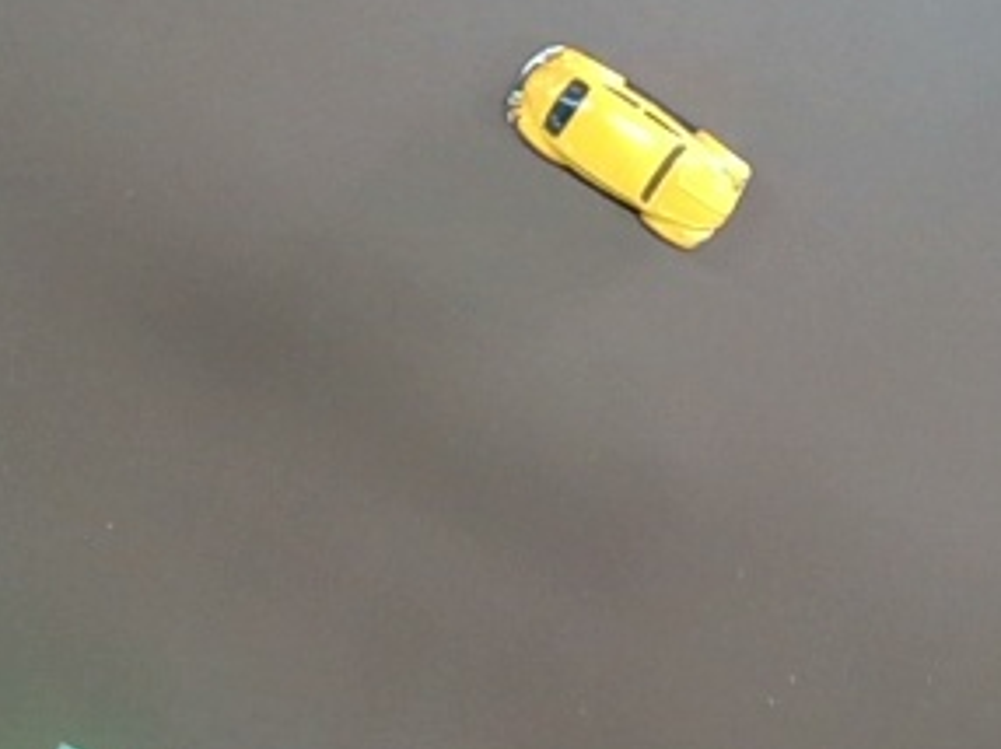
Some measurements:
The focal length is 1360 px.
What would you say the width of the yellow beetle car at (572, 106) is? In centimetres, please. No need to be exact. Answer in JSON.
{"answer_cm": 4}
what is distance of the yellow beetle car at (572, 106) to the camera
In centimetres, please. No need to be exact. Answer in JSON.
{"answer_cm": 57}
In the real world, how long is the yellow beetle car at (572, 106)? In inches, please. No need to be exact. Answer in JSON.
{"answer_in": 4}
